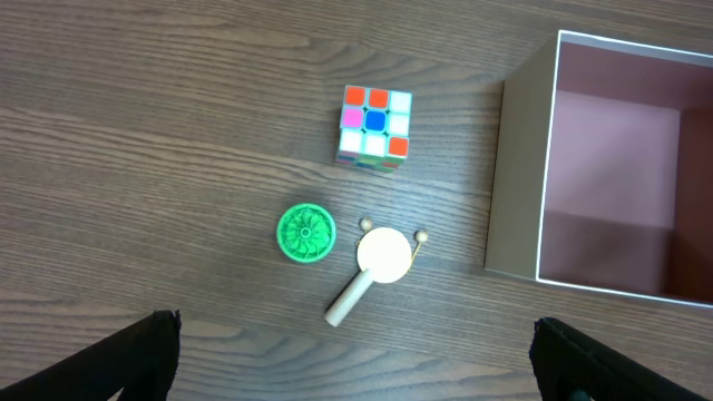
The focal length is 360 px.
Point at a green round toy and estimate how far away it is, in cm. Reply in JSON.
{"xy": [305, 226], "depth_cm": 31.6}
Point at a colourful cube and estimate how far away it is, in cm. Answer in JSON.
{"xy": [374, 121], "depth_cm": 29.3}
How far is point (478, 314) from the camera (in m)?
0.341
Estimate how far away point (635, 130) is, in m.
0.365
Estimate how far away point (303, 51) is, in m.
0.354
